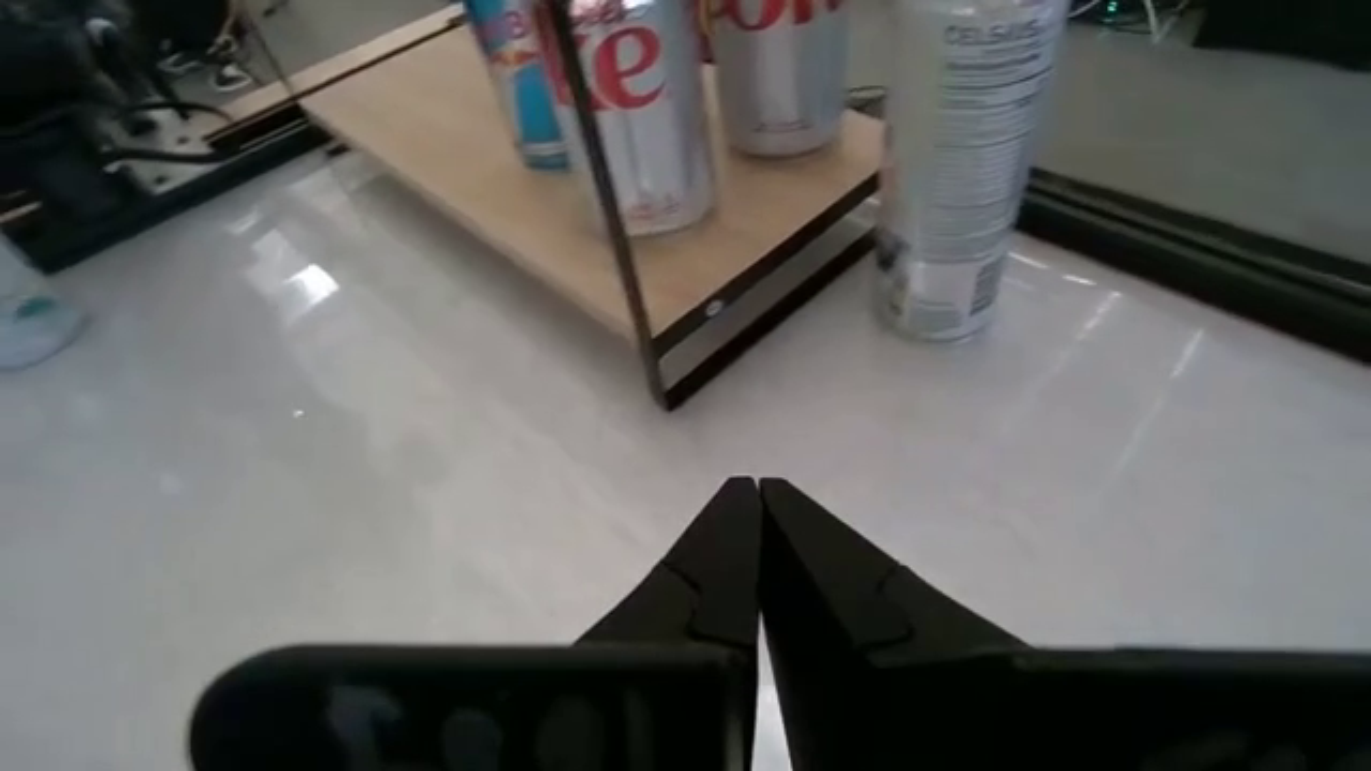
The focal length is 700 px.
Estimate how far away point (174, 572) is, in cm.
31.0
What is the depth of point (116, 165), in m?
0.499
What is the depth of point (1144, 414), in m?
0.293
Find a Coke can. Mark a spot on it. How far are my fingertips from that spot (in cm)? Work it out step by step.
Where the fingertips would meet: at (757, 509), depth: about 10.9 cm
Coke can: at (778, 39), depth: about 32.5 cm
Forward = object depth - fingertip depth = 32.5 - 10.9 = 21.6 cm
Right of the fingertips: about 3.1 cm
Down from the fingertips: about -18.3 cm
Total distance = sqrt(forward^2 + right^2 + down^2) = sqrt(21.6^2 + 3.1^2 + (-18.3)^2) = 28.5 cm
